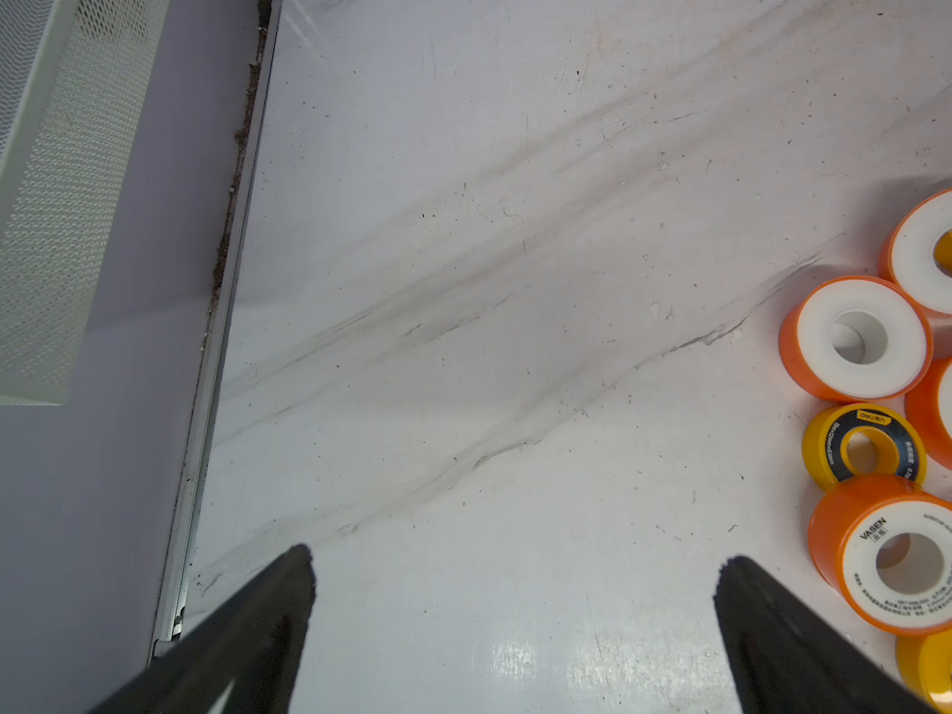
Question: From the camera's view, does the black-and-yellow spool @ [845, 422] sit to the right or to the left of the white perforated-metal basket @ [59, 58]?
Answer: Right.

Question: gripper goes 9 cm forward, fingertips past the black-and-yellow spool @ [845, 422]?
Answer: No.

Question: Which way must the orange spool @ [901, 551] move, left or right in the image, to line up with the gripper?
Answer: Left.

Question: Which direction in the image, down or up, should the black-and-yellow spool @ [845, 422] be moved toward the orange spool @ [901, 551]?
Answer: Down.

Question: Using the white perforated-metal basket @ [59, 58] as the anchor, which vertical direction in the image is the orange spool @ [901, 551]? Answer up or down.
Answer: Down.

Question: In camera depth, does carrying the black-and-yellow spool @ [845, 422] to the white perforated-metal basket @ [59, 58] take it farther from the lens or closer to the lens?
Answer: Closer.

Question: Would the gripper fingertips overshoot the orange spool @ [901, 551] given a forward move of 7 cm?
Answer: No.

